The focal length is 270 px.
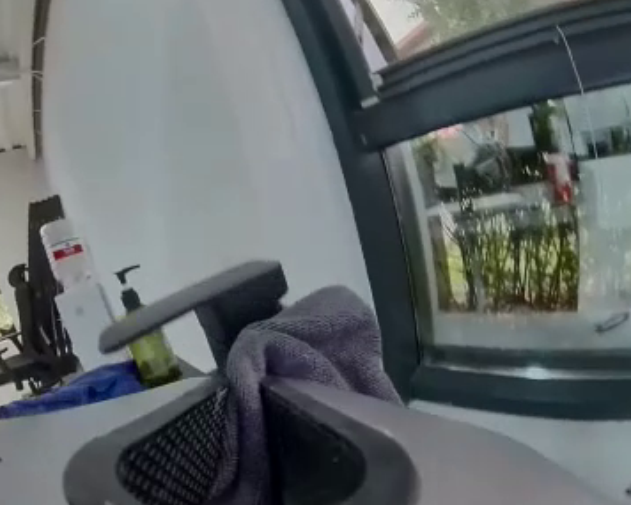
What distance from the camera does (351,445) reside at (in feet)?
0.218

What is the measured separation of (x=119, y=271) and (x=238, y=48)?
37.4cm

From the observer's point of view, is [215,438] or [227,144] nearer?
[215,438]

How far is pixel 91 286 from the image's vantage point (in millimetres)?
1307

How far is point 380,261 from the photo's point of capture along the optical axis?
53.1cm

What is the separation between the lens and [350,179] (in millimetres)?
476

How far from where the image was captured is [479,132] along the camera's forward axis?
18.85 inches

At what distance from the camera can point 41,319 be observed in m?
1.336

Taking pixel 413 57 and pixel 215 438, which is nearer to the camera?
pixel 215 438

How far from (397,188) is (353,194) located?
0.156 m

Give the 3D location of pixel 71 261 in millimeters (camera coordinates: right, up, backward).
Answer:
(-1511, -64, -1235)

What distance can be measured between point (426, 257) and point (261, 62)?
539mm

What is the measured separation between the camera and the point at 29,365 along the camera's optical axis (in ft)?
3.660

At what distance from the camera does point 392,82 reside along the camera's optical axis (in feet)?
1.399

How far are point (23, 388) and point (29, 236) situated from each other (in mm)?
1335

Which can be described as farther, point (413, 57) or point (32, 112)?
point (32, 112)

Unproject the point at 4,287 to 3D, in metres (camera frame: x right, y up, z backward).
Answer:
(-3.822, -0.491, -1.918)
